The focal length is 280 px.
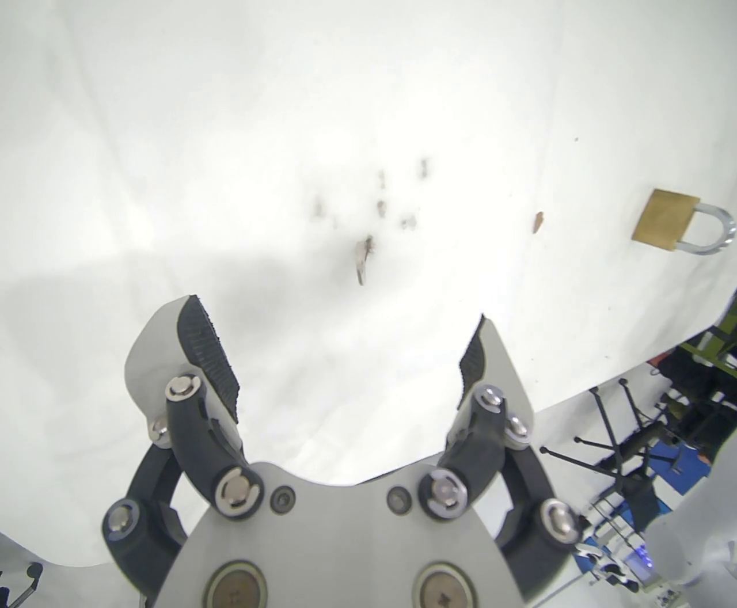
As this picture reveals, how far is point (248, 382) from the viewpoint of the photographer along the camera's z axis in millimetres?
164

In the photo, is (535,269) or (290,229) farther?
(535,269)

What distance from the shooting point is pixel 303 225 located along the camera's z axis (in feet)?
0.43

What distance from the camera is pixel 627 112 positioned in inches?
6.43

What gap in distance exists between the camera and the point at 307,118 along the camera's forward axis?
110 mm

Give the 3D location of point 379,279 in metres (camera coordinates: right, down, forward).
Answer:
(0.018, -0.016, 0.159)

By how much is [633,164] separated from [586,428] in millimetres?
3042

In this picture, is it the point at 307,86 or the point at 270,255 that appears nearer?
the point at 307,86

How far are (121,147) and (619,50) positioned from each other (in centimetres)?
26.7

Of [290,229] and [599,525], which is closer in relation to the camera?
[290,229]

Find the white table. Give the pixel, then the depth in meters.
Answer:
[171, 144], 0.099 meters

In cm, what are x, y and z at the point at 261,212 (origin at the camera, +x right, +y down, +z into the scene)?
(-3.9, -4.2, 12.1)

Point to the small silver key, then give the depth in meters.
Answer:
[361, 258], 0.148 meters

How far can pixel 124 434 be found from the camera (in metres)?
0.15

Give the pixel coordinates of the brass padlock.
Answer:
[680, 223]

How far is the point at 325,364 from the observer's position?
0.18 m

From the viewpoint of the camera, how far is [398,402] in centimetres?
22.4

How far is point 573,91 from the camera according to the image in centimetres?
14.4

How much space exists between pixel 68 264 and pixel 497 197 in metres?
0.22

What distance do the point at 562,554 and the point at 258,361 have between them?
146mm
